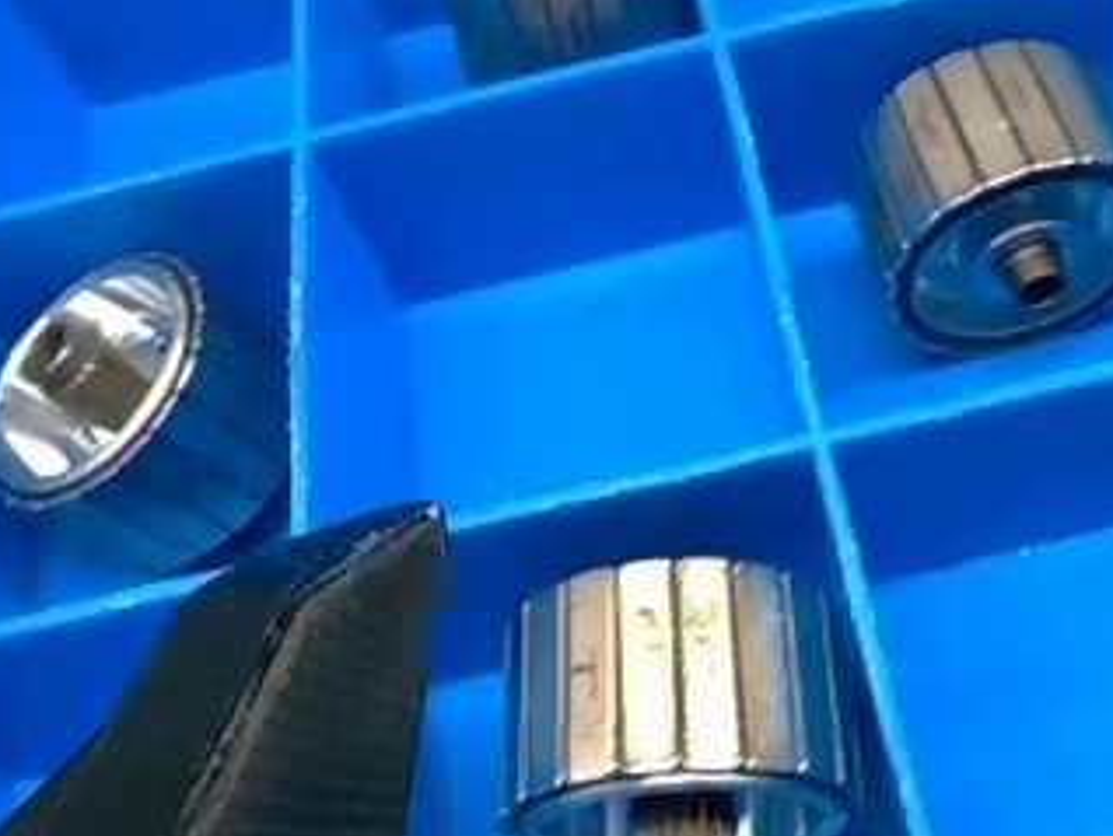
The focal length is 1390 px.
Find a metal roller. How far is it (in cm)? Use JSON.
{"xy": [680, 732], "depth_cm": 11.9}
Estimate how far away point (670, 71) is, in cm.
16.5
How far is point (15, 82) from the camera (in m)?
0.194
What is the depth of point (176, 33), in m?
0.208
